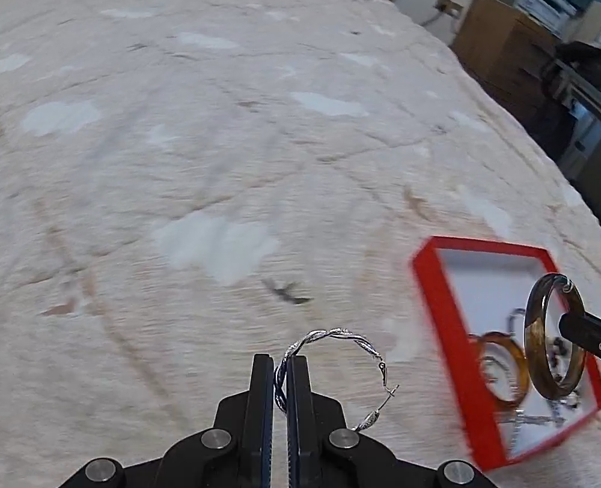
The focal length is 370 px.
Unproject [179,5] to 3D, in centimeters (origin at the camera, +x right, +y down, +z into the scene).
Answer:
(-27.9, -58.6, 72.7)

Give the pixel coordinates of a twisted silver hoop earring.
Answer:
(340, 343)

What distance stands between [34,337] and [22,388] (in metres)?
0.036

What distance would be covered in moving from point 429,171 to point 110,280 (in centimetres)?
41.3

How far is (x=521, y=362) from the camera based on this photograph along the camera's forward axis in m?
0.294

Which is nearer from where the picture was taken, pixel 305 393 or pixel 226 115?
pixel 305 393

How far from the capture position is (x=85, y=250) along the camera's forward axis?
24.5 cm

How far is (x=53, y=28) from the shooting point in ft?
1.683

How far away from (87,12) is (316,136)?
0.636 m

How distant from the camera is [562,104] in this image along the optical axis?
138.1 centimetres

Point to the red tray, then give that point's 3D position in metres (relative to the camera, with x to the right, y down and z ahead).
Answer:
(445, 319), at (0.121, 0.060, 0.286)

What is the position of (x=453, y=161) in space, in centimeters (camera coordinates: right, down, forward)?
(23.6, -12.9, 52.9)

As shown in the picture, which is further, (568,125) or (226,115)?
(568,125)

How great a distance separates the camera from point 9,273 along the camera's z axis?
8.13 inches

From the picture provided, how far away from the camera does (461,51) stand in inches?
64.76

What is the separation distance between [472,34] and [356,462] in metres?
2.076

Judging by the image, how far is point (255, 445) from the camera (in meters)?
0.071

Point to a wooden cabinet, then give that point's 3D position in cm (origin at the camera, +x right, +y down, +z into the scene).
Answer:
(505, 48), at (96.8, -92.8, 136.9)

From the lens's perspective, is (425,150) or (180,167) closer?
(180,167)

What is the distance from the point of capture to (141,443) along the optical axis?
0.599ft
